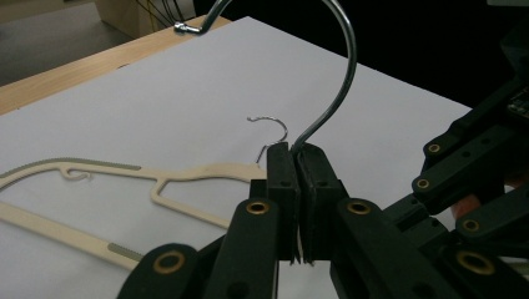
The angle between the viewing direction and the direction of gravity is 43 deg.
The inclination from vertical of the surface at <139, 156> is 90 deg.
